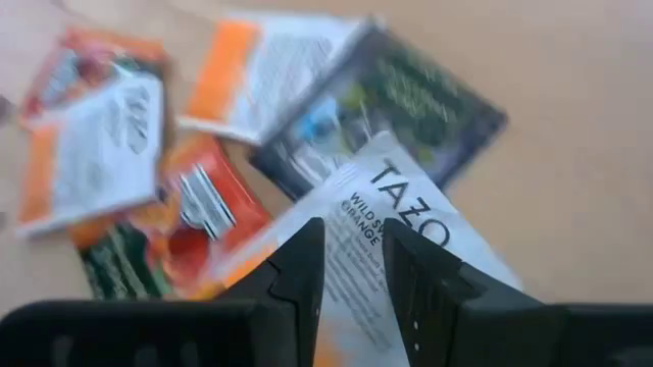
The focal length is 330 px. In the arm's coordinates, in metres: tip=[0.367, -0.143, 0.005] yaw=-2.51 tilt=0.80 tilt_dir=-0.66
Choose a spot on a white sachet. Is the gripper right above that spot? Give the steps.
White sachet: at (369, 223)
Spot straight below the gripper: (363, 246)
Offset right in the picture ≈ 0.003 m
Offset up in the picture ≈ 0.008 m
Picture right, in the arm's axes = (cos(yaw), sin(yaw)) = (cos(-2.51), sin(-2.51)) = (-0.807, -0.590)
Picture up, in the arm's axes = (-sin(yaw), cos(yaw)) = (0.590, -0.807)
Move = offset right × picture right + offset up × picture up = 0.003 × (-0.807, -0.590) + 0.008 × (0.590, -0.807) = (0.002, -0.008) m
New position = tip + move = (0.367, -0.143) + (0.002, -0.008) = (0.369, -0.151) m
Distance to move = √(0.002² + (-0.008)²) = 0.008 m
Lined up (within 0.02 m)? 0.008 < 0.02, so yes
